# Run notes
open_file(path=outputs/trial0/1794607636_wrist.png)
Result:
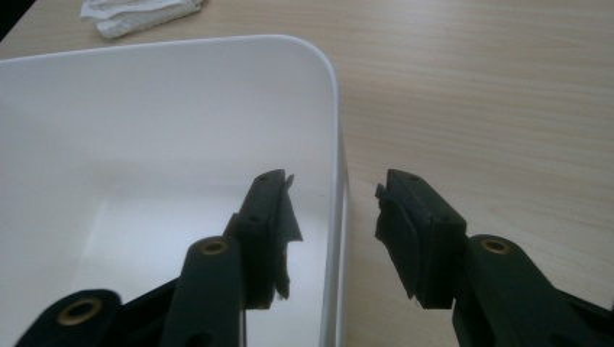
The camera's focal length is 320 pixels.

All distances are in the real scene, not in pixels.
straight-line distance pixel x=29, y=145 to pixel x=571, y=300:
296 mm
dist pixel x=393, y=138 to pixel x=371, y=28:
134 mm
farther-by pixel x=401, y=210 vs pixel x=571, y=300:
26 mm
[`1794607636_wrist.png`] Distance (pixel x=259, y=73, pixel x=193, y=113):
61 mm
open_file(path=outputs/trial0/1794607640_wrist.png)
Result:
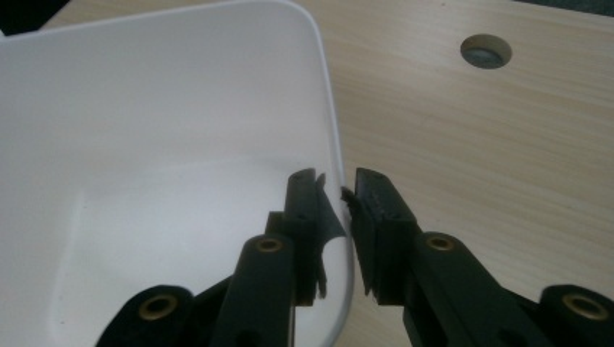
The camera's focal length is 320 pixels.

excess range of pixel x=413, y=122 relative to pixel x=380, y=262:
218 mm
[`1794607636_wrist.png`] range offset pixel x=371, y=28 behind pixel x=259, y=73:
159 mm
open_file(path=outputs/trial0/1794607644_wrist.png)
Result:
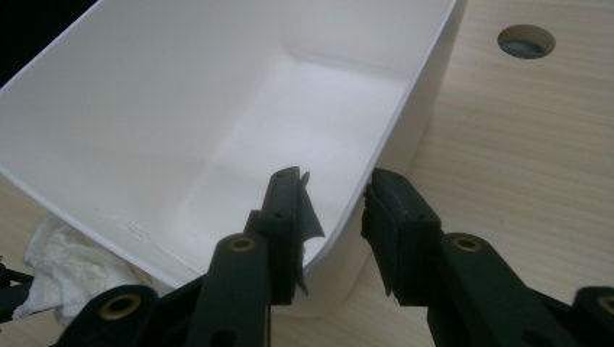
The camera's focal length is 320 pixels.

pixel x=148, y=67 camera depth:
233 mm
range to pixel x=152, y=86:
238 mm
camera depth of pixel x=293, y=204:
82 mm
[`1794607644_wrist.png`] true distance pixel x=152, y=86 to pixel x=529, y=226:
295 mm
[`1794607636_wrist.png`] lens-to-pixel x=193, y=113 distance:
203 mm
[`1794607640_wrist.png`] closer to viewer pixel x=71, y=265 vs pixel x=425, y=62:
pixel x=71, y=265
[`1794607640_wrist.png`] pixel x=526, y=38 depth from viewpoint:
321 mm
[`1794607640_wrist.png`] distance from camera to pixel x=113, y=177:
287 mm
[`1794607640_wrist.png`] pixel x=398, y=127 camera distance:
295 mm
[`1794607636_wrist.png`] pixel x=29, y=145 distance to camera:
220 mm
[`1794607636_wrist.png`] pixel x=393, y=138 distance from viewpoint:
274 mm
